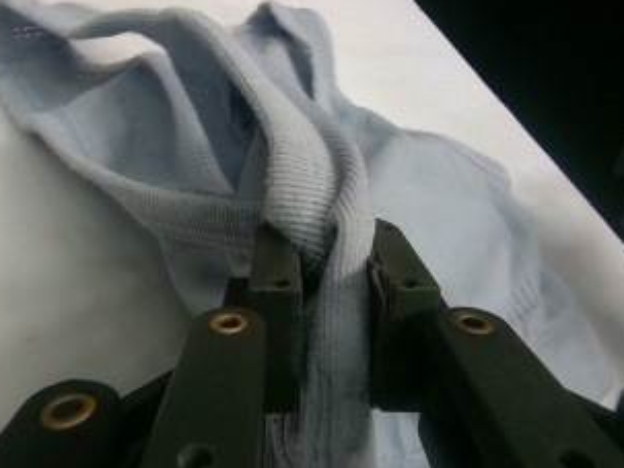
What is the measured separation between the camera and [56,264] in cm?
16.5

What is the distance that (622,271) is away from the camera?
0.383m

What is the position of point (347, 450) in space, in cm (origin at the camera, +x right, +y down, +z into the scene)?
(0.7, 4.3, 8.8)

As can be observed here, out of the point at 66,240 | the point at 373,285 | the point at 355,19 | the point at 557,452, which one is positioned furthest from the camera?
the point at 355,19

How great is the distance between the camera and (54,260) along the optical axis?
165 millimetres

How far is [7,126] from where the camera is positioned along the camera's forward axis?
0.184 metres

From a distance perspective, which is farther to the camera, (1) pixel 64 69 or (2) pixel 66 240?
(1) pixel 64 69

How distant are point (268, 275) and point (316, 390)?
0.083 feet

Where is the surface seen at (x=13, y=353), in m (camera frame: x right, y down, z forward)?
(-0.101, 0.040, 0.143)

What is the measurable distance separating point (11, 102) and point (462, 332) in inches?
8.03

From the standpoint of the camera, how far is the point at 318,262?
9.9cm

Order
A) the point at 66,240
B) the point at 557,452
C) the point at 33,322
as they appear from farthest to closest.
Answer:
the point at 66,240
the point at 33,322
the point at 557,452

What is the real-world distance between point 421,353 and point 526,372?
0.067 ft

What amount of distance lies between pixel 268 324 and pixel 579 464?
0.048 m

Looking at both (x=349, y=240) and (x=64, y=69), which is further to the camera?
(x=64, y=69)

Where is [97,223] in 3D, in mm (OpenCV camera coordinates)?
(-90, -4, 182)

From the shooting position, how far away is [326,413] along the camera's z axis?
8.8cm

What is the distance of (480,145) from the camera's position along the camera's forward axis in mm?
376

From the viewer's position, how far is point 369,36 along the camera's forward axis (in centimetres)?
38.4

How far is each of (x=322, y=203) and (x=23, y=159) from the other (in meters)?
0.149

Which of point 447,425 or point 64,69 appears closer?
point 447,425

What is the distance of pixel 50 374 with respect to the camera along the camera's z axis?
14.6 cm

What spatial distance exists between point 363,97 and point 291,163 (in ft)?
0.809
